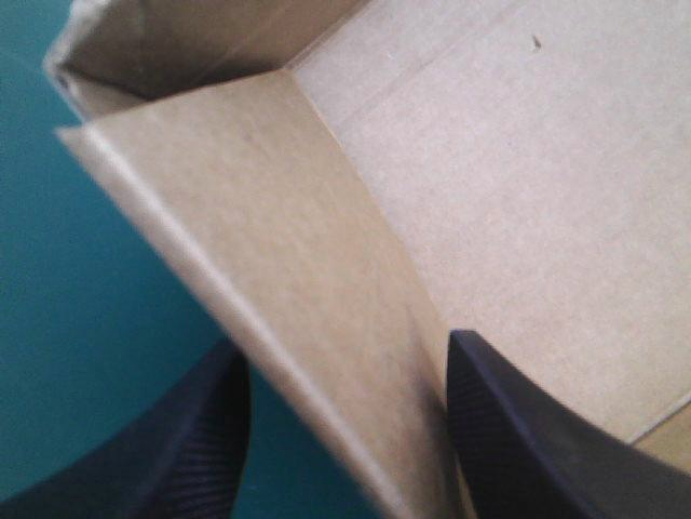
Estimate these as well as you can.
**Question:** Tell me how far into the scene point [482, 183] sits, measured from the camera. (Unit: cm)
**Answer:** ~17.0 cm

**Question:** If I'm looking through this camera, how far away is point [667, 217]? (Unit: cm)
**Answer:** ~17.4 cm

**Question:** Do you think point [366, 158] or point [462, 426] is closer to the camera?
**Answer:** point [462, 426]

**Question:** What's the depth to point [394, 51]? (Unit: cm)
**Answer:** ~16.1 cm

